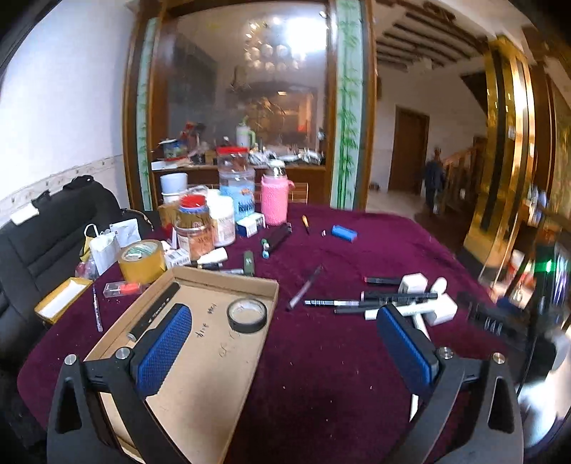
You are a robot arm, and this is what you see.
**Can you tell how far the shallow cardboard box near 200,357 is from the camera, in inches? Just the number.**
9.4

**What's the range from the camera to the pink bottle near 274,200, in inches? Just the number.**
24.2

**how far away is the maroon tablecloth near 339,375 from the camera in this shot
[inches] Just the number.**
9.1

